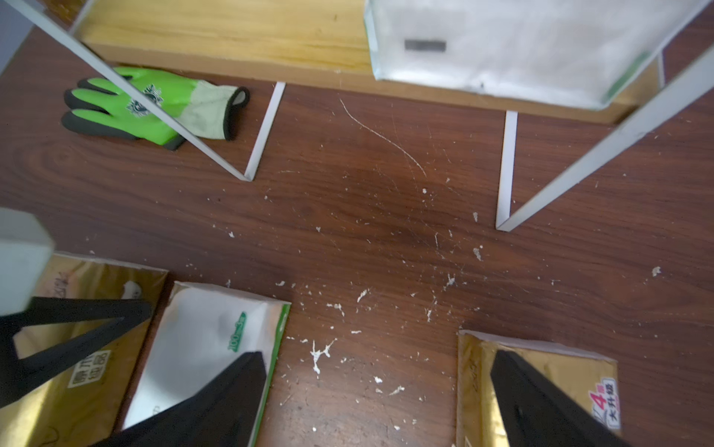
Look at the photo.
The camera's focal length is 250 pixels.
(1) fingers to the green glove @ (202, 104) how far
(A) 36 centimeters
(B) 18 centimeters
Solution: A
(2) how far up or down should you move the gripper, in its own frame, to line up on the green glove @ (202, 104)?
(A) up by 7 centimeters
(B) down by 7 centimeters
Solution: A
